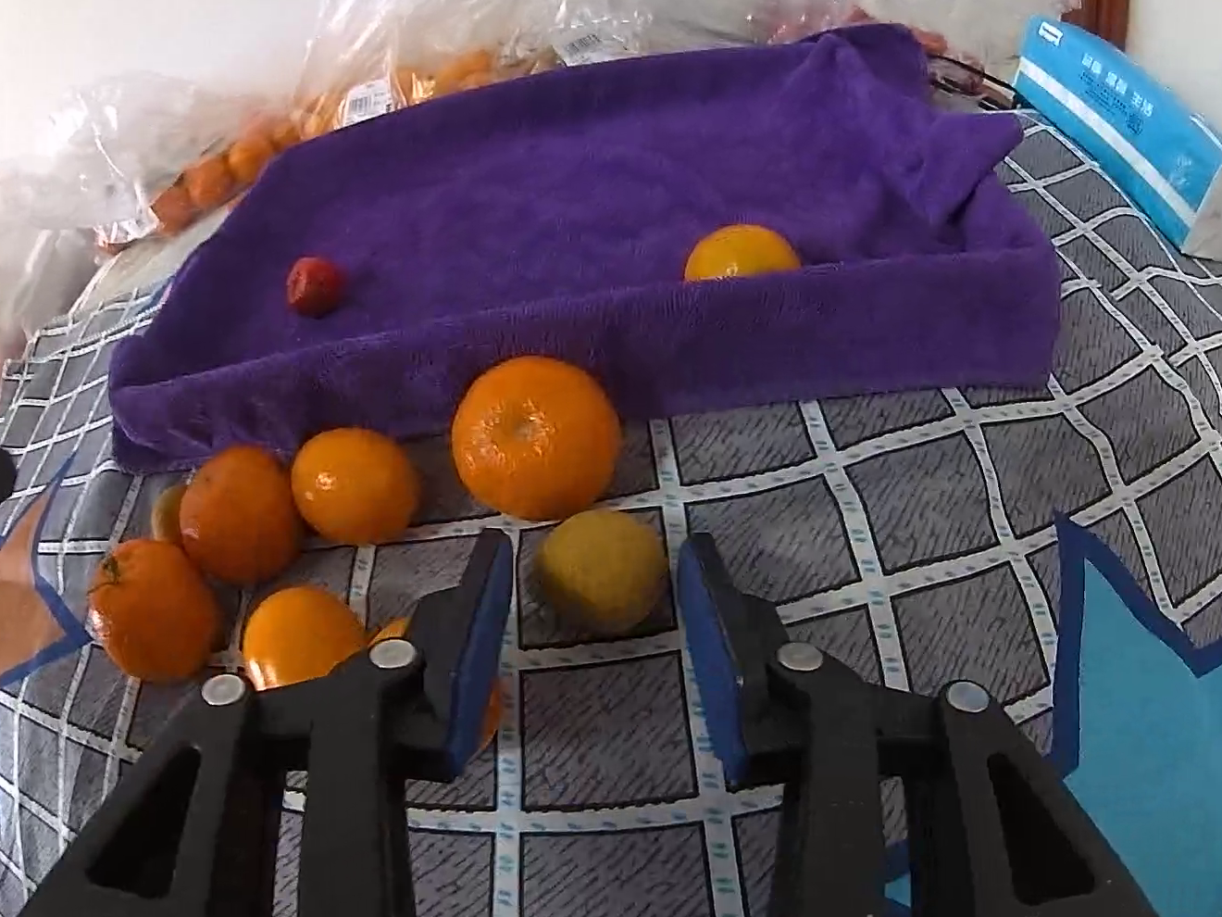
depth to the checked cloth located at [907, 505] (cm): 12.2
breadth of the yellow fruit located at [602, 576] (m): 0.027
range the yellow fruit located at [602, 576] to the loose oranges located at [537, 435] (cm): 3.5
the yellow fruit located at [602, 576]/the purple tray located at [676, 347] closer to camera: yellow fruit
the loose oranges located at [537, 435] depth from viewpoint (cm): 12.6
